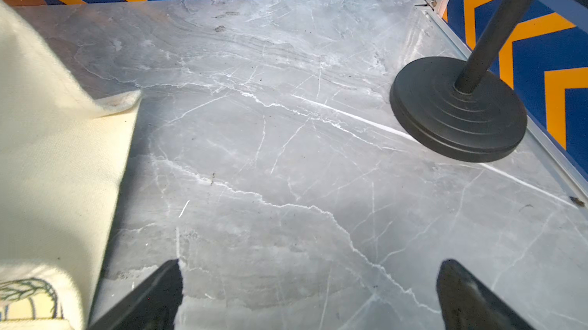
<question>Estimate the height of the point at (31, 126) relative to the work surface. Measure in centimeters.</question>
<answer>5.2 centimeters</answer>
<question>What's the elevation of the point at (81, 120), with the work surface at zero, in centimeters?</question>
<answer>4.1 centimeters</answer>
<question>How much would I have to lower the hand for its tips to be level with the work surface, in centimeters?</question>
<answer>6.6 centimeters</answer>
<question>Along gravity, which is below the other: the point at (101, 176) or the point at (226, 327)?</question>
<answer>the point at (226, 327)</answer>
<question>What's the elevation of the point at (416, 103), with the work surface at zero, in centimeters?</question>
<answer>1.6 centimeters</answer>
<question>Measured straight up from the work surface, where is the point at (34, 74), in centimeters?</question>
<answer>7.6 centimeters</answer>
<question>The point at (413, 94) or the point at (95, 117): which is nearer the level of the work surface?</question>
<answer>the point at (413, 94)</answer>
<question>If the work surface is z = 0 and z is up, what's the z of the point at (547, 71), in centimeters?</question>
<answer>0.0 centimeters</answer>
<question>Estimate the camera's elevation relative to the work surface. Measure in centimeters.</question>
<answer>17.1 centimeters</answer>
